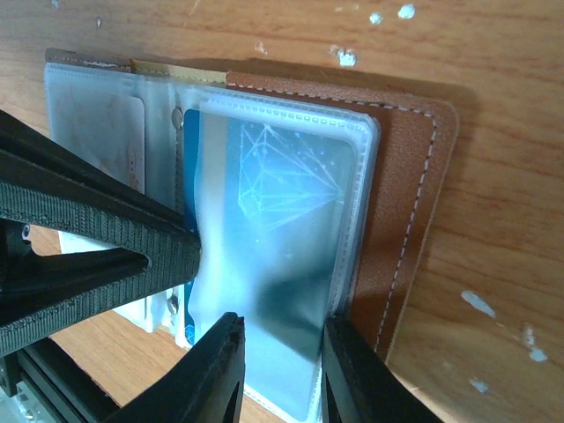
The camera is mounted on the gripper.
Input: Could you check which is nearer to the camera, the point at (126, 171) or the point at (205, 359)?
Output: The point at (205, 359).
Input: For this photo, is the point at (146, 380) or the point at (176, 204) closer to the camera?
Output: The point at (176, 204).
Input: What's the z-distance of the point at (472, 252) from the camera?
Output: 7.4cm.
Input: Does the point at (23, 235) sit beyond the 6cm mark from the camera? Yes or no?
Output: Yes.
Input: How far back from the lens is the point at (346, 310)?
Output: 9.0cm.
